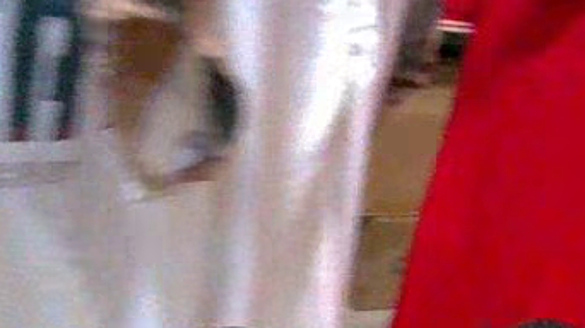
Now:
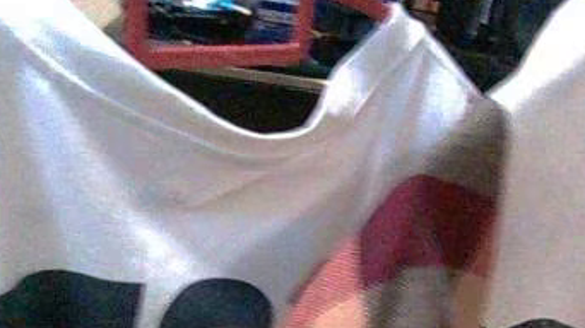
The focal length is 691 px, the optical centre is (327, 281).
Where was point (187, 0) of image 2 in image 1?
out of view
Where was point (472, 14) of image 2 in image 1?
out of view
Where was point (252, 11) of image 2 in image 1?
out of view
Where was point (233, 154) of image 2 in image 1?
out of view
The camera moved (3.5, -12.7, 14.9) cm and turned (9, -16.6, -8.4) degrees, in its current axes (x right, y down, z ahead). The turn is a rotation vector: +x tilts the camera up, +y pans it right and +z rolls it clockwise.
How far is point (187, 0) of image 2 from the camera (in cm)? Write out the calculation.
Match in image 1: out of view, so can't triangulate
Depth ≈ 73.9 cm
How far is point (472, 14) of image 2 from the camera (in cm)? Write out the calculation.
Match in image 1: out of view, so can't triangulate
Depth ≈ 91.8 cm
